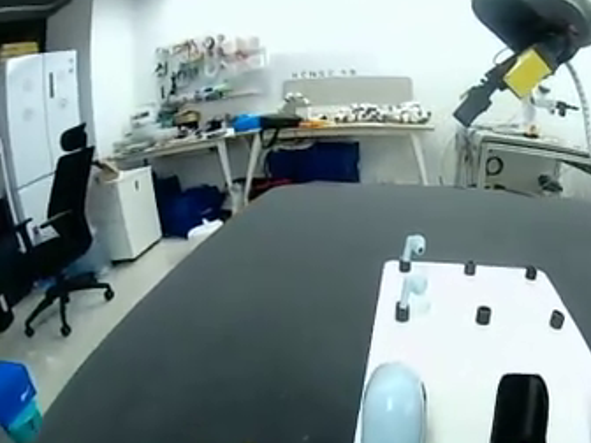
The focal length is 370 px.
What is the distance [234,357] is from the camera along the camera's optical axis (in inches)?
9.95

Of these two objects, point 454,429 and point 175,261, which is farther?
point 175,261

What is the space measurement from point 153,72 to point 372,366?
3879mm

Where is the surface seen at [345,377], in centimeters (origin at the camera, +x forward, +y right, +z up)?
(21.8, 3.0, -9.8)

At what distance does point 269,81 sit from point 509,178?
7.163 ft

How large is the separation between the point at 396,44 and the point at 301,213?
2.760 meters

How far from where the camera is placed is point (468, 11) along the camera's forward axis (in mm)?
2516

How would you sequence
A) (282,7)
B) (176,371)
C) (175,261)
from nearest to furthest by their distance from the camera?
1. (176,371)
2. (175,261)
3. (282,7)

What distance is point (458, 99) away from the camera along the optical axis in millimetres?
2739

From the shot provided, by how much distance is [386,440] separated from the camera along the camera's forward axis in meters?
0.109

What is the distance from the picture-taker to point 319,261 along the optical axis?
1.280ft

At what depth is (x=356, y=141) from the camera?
3.021 meters

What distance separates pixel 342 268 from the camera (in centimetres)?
36.7

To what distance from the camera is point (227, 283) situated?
36.5 centimetres

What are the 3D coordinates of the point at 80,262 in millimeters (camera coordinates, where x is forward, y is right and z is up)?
(2262, -1509, -170)

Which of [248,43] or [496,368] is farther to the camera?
[248,43]

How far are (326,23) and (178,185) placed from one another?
1867 millimetres

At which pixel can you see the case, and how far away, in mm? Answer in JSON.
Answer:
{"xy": [389, 428], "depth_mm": 111}
